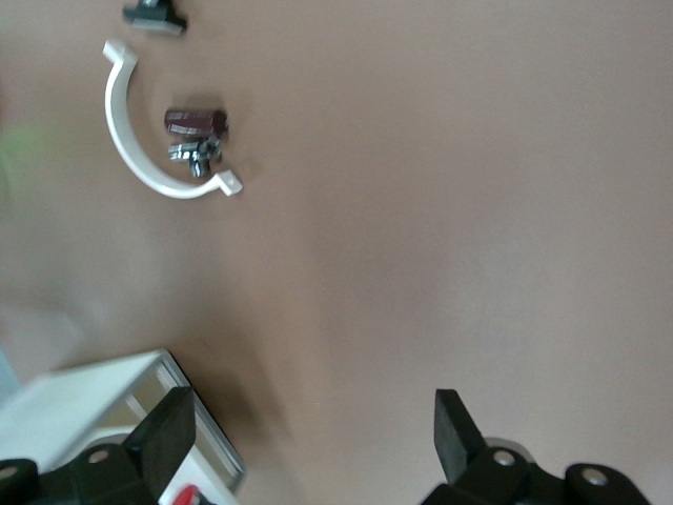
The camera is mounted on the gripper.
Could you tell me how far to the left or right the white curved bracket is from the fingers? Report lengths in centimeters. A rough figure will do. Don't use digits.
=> Twenty-two centimetres left.
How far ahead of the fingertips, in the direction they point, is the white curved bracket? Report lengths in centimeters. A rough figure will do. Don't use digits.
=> Twenty-eight centimetres.
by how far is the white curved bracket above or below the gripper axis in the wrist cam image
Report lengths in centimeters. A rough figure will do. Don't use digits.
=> Twenty-five centimetres up.
